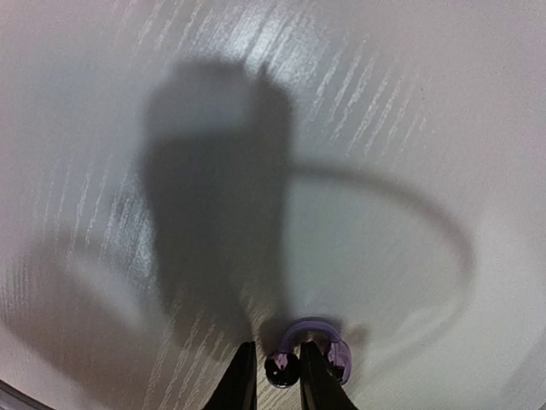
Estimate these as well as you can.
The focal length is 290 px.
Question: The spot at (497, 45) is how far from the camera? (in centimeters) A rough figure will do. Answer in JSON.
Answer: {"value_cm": 7}

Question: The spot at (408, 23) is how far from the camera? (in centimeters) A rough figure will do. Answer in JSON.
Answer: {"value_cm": 7}

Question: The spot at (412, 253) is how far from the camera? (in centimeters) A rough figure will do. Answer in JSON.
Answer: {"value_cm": 9}

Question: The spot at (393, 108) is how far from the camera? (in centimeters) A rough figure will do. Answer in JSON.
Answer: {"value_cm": 7}

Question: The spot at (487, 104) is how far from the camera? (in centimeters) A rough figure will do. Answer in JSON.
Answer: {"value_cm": 8}

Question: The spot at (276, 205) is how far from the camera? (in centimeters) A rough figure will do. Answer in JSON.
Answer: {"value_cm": 8}

